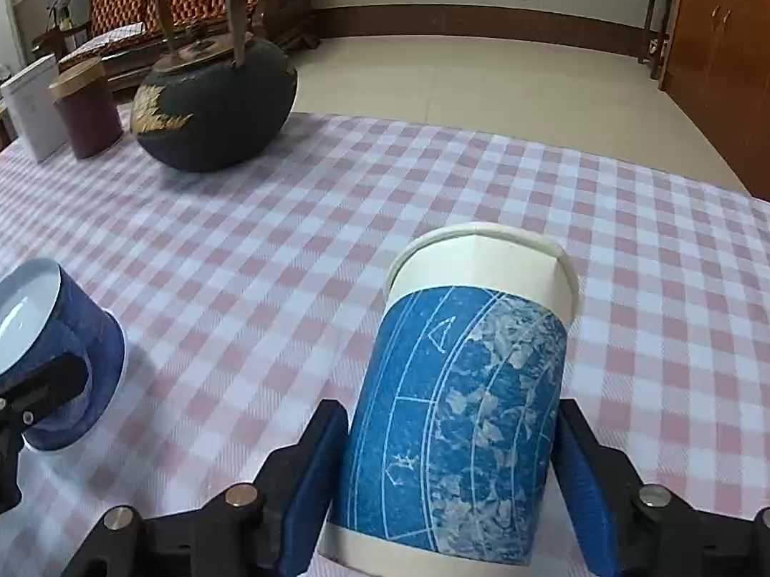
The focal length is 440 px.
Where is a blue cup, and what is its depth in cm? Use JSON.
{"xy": [454, 420], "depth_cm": 8.3}
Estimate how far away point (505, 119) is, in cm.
137.4
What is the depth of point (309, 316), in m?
0.208
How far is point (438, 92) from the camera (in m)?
1.538
